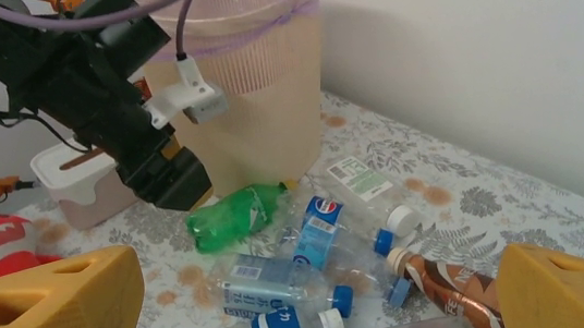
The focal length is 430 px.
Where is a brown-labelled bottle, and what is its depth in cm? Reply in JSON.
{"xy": [462, 291], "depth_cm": 44.0}
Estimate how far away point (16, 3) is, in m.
0.34
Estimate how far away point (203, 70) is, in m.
0.51
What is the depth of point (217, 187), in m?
0.64
